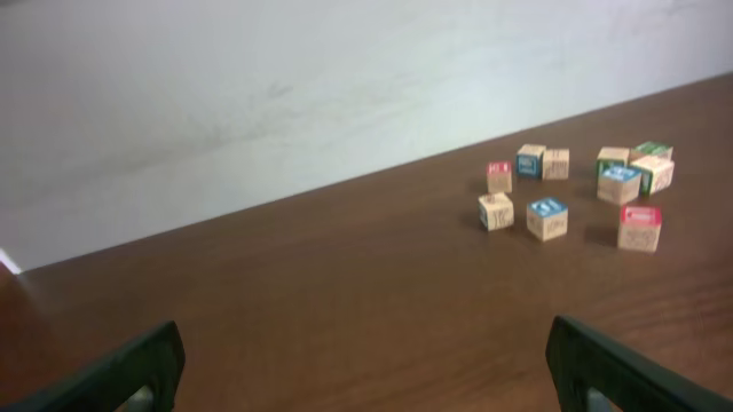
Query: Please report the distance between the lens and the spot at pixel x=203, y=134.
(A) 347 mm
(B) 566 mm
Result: B
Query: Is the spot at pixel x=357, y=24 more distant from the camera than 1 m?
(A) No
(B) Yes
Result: A
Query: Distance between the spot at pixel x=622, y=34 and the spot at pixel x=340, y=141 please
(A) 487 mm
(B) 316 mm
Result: A
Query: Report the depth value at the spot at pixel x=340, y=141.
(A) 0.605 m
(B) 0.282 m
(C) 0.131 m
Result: A
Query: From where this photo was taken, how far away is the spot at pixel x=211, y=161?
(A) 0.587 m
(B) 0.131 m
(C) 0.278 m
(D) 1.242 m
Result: A
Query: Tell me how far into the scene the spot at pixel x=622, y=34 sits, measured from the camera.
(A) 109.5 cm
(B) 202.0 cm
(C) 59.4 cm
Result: C
